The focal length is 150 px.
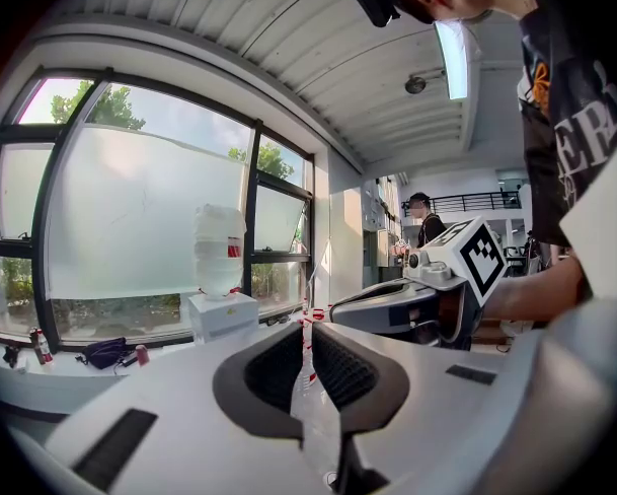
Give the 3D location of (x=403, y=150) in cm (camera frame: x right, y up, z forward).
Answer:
(169.6, 172.3, 220.0)

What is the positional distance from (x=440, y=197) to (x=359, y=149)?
5.509 m

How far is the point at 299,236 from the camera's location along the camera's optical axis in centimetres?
201.7

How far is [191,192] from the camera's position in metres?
1.053

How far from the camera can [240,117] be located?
4.290 ft

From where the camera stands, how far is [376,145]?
2206 mm

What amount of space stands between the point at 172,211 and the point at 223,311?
0.938 metres

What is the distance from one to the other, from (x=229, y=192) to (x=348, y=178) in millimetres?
1879

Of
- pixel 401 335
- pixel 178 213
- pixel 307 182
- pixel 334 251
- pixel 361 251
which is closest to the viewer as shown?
pixel 401 335

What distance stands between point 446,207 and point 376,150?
5.444 meters

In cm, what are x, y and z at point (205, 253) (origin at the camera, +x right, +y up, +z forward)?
(-48.7, -2.7, 64.2)

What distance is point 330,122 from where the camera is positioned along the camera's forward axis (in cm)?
181.4

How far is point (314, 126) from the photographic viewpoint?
1.674m

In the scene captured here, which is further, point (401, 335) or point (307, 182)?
point (307, 182)

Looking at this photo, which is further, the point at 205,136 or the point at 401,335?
the point at 205,136

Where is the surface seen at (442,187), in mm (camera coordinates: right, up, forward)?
(5710, 2571, 5062)

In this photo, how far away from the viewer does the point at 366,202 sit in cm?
172.7

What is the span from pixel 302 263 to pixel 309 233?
1.365 ft

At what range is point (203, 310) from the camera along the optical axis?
561mm

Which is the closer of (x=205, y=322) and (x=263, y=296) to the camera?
(x=205, y=322)

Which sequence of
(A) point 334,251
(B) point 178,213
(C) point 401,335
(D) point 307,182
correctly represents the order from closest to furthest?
(C) point 401,335
(B) point 178,213
(A) point 334,251
(D) point 307,182

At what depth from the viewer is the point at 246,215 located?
1348 mm

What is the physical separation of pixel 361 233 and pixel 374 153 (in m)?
1.890
